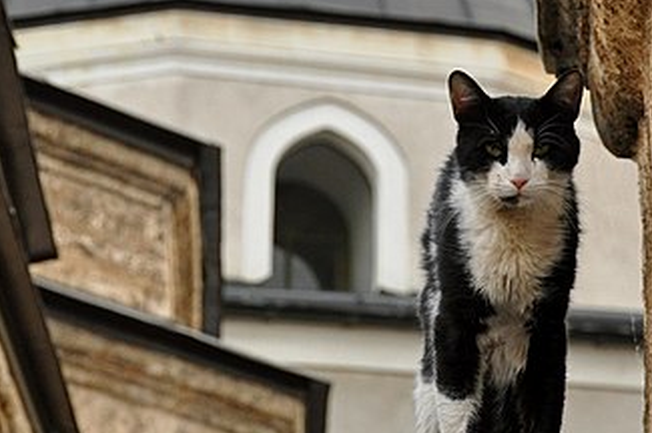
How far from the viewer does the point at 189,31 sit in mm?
38787

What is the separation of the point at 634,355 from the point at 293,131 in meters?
3.54

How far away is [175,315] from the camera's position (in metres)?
28.8

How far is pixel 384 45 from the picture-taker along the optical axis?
38684 mm

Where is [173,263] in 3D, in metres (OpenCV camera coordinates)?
(-0.88, 0.27, 28.66)

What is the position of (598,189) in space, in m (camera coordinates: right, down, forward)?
(2.13, -0.21, 38.60)

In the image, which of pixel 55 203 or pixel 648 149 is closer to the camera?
pixel 648 149

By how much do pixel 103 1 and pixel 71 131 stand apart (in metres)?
11.1

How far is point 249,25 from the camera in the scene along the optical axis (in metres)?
38.8

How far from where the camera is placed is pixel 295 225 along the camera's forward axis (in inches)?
1620

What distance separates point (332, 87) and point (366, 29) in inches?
27.1

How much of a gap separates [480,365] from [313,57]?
31645 mm

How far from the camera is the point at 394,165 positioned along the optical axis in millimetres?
39196

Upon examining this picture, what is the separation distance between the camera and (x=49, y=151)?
91.0 ft

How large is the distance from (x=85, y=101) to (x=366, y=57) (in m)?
11.1

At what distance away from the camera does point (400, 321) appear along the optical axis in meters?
37.7

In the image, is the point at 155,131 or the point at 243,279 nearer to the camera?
the point at 155,131

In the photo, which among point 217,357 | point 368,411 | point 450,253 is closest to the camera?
point 450,253

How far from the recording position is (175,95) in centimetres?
3846

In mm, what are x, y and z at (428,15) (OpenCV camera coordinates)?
(793, -1563, 38376)

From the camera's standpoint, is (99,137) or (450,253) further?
(99,137)

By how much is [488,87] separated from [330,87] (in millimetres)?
2734

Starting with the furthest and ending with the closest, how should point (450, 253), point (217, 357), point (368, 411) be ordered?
1. point (368, 411)
2. point (217, 357)
3. point (450, 253)
